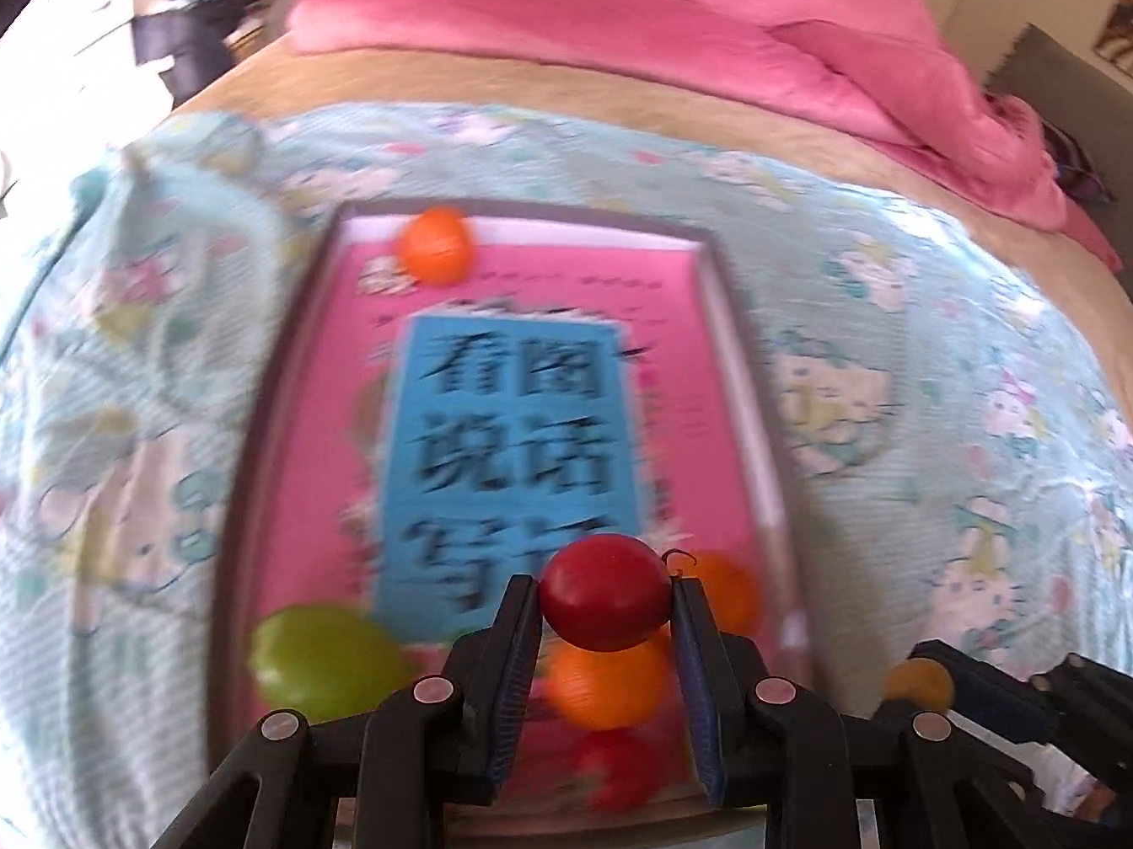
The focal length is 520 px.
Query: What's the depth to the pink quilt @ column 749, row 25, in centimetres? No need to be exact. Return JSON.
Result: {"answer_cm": 58}
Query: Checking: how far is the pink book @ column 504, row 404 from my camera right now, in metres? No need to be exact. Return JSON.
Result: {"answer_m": 0.23}
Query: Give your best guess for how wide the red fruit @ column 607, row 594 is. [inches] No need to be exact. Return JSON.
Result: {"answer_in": 1}
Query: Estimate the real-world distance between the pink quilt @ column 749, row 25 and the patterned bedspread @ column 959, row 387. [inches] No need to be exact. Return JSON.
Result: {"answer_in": 26}
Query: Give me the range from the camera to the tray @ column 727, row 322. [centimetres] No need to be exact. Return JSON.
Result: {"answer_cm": 27}
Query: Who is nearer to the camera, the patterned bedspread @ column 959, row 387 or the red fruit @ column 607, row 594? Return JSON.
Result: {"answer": "red fruit"}
